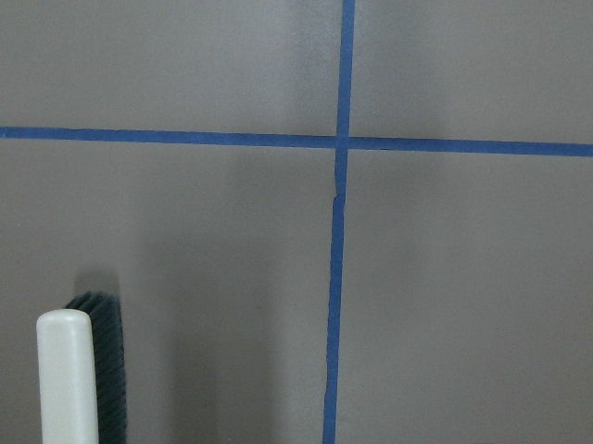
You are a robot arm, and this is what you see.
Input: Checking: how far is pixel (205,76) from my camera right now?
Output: Its depth is about 354 millimetres.
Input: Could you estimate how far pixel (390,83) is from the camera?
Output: That's 346 millimetres.
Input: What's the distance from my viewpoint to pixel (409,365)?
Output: It's 344 millimetres away.
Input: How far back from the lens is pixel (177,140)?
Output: Around 355 millimetres.
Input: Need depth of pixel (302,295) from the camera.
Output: 349 millimetres from the camera.
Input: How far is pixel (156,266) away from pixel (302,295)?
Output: Straight line: 124 millimetres.
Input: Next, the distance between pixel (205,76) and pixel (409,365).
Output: My estimate is 289 millimetres.
